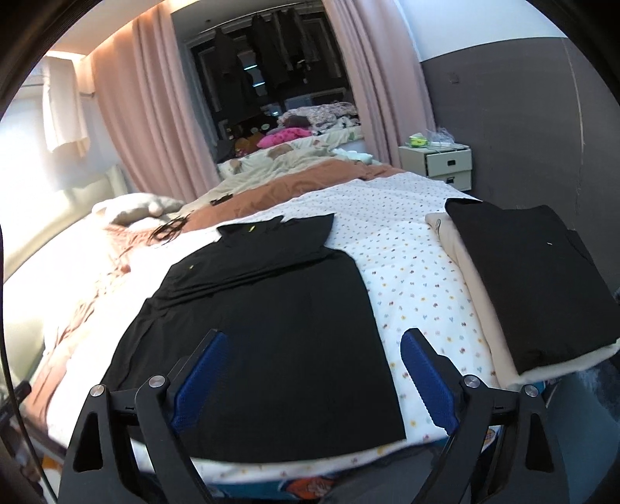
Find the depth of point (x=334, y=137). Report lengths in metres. 1.672 m or so.
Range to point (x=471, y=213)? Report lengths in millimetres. About 347 mm.
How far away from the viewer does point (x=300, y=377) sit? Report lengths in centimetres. It's roughly 28.4 cm from the lens.
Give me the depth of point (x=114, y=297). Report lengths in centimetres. Somewhere near 73.0 cm.
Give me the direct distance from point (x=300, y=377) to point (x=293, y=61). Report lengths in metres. About 2.296 m.
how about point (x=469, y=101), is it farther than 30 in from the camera Yes.
